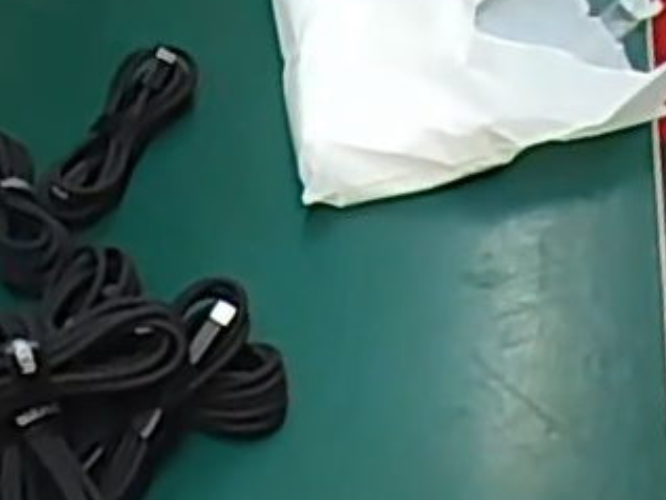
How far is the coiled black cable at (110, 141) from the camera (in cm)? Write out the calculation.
Edge pixels: (184, 50), (58, 220)
Real size ≈ 9.9 cm
Size in the image = √((184 - 58)² + (220 - 50)²) = 212 px
Focal length ≈ 1300 px
Distance = focal length · real size / size in the image = 1300 · 9.9 / 212 = 60.7 cm
